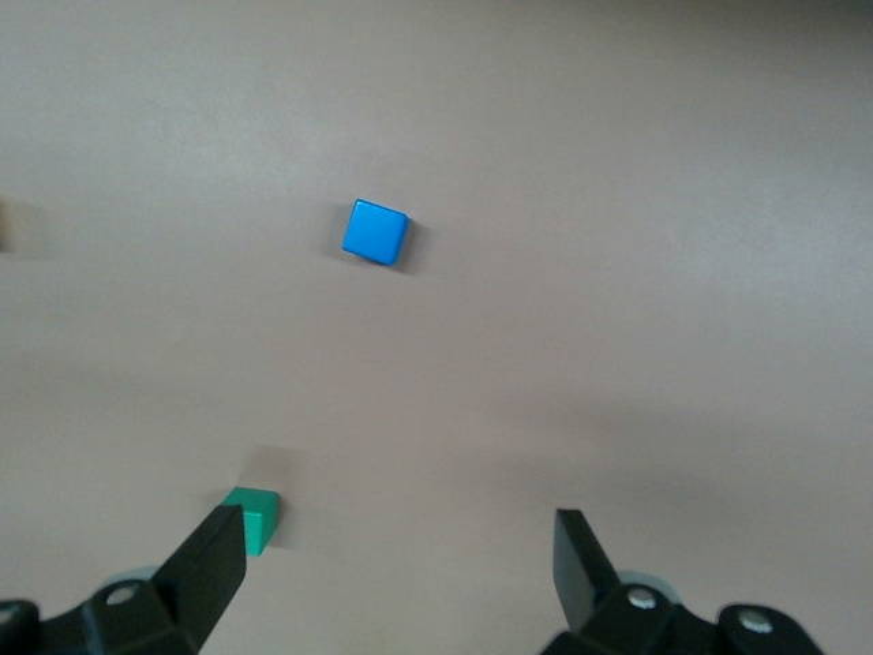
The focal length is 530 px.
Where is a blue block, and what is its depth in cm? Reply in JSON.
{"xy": [377, 228], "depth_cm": 49.6}
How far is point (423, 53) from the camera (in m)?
0.516
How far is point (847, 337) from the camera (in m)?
0.554
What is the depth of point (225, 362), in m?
0.566
